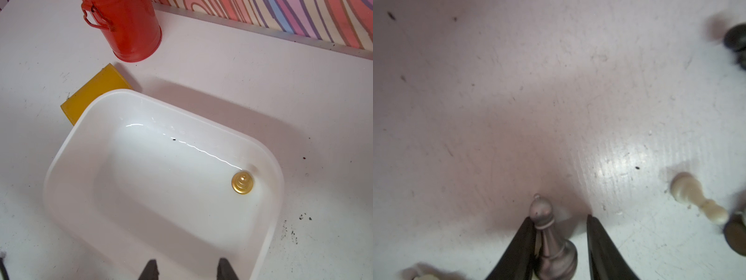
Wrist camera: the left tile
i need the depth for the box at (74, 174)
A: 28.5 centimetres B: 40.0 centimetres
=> A: 28.5 centimetres
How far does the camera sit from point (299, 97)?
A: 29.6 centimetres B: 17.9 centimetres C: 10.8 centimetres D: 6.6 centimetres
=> A: 29.6 centimetres
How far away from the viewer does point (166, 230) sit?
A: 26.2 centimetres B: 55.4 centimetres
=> A: 26.2 centimetres
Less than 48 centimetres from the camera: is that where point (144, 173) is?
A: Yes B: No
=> A: Yes
